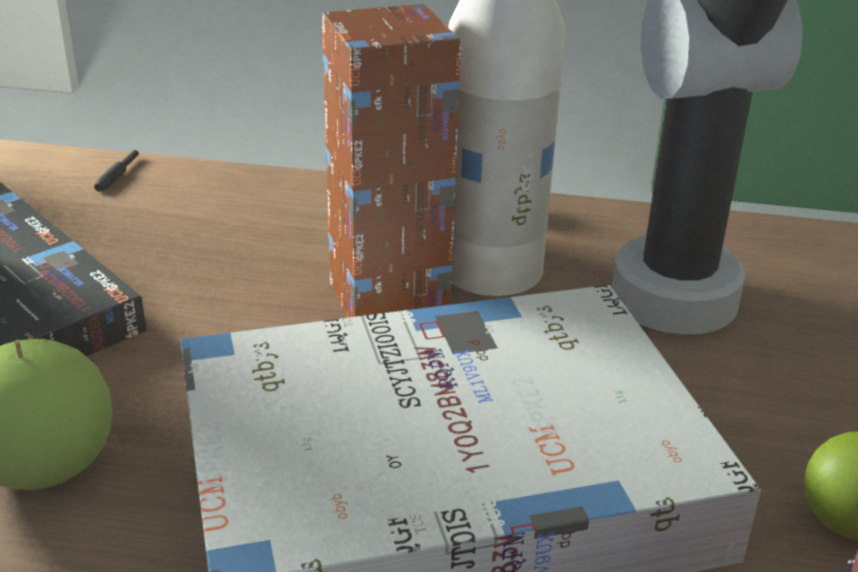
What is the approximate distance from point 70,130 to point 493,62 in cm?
231.3

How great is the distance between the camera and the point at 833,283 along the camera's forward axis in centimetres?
81.0

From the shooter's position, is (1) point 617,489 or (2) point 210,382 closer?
(1) point 617,489

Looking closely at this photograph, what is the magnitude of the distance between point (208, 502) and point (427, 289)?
258mm

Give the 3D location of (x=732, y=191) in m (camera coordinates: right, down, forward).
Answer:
(0.200, -0.062, 0.721)

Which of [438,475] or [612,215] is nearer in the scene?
[438,475]

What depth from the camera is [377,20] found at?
2.214ft

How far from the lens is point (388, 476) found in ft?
1.793

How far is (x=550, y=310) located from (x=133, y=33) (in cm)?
299.6

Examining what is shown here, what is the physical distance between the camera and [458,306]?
0.677 m

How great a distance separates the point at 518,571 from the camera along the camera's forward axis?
532 millimetres

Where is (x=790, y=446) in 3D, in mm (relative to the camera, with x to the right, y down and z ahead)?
(216, 96, 654)

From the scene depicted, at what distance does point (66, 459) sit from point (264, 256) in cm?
27.8

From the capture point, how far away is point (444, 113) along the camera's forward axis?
673mm

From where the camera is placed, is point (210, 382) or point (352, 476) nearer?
point (352, 476)

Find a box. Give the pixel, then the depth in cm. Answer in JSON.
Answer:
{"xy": [391, 156], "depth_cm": 67.7}

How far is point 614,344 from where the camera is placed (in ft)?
2.122

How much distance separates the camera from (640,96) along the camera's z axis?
305.9 centimetres
